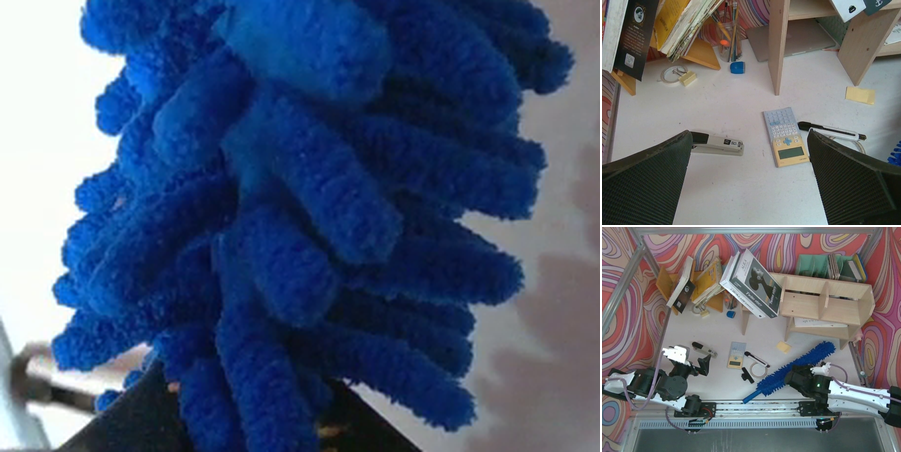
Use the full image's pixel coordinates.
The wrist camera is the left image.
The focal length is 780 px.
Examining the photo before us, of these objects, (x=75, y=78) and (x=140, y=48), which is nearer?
(x=140, y=48)

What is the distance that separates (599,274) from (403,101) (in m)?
0.105

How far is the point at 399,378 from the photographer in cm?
10.4

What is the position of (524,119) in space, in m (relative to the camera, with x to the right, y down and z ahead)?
(0.055, -0.026, 0.195)

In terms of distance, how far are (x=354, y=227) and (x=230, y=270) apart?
0.023 m

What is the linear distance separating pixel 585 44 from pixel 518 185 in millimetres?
94

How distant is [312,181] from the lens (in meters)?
0.085

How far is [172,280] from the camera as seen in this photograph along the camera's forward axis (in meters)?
0.104

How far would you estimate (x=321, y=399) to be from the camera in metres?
0.100

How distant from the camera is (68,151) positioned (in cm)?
34.3

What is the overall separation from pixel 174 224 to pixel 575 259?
0.125 metres

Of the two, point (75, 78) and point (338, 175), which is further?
point (75, 78)

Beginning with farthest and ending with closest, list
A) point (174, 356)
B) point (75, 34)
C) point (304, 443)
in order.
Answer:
point (75, 34)
point (174, 356)
point (304, 443)

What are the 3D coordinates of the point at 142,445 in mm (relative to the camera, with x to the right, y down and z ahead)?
(-17, 24, 84)

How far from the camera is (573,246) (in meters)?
0.191

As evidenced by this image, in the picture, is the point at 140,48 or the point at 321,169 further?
the point at 140,48

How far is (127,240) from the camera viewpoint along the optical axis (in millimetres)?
95

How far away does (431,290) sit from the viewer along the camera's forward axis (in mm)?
106

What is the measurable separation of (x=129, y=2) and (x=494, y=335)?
145 millimetres

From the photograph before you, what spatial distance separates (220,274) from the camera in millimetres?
101

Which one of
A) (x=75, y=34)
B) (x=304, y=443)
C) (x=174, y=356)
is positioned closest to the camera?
(x=304, y=443)

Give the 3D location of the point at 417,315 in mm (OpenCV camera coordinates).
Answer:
(17, 13, 116)

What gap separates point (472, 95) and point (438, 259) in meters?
0.022
